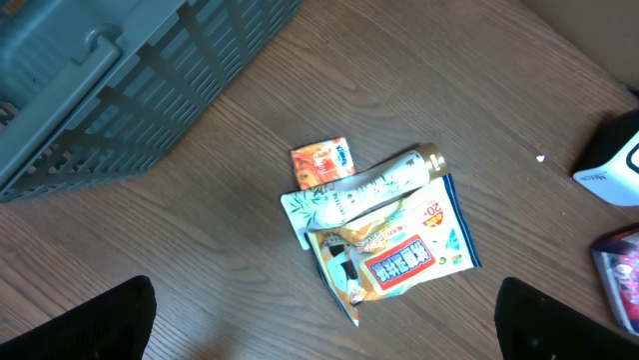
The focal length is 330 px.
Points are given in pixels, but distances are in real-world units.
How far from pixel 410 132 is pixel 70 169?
386 mm

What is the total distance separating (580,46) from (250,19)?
490mm

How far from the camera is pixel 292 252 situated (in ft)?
1.439

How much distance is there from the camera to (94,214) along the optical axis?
1.368ft

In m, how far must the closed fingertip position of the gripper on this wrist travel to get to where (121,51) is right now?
0.187

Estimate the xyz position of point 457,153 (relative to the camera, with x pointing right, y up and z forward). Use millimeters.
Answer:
(195, 40, 463)

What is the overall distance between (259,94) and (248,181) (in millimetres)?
119

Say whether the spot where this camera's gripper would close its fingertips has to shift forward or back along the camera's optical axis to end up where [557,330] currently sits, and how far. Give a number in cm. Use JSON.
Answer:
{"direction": "back", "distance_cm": 3.0}

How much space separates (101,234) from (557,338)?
0.487 metres

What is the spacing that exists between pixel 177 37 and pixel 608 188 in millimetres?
557

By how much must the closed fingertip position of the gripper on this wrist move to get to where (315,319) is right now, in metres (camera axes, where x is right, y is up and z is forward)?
(-0.008, -0.154, 0.344)

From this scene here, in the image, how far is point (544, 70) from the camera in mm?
478

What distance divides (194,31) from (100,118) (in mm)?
91

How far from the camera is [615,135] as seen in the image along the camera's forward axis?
448 millimetres

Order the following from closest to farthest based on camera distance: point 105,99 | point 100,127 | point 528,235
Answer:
point 105,99 < point 100,127 < point 528,235

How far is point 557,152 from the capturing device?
476 millimetres

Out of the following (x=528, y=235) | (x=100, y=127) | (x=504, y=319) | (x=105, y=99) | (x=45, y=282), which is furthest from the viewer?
(x=528, y=235)

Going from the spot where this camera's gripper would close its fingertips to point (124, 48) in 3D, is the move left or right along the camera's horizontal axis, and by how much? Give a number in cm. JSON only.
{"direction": "left", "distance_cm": 11.7}

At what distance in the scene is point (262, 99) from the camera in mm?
440

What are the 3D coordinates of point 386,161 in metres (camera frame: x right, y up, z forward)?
(0.091, 0.027, 0.452)

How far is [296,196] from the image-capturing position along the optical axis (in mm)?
420

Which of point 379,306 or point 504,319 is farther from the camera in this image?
point 379,306

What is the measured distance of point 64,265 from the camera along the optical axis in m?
0.412

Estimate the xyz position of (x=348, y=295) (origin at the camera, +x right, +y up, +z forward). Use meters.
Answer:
(0.032, -0.133, 0.378)

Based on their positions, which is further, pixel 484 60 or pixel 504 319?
pixel 484 60

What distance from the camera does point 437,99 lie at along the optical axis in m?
0.462

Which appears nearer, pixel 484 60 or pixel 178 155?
pixel 178 155
